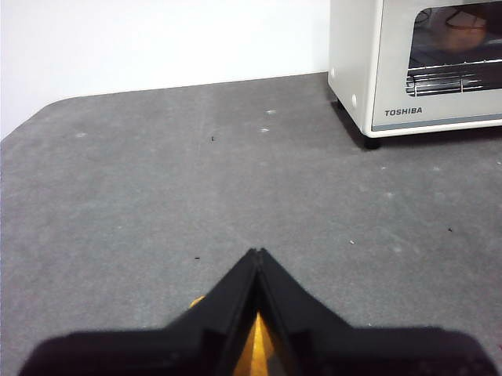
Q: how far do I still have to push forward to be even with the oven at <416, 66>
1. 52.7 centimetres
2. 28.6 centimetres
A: 2
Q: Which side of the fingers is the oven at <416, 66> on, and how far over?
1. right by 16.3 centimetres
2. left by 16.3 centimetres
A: 1
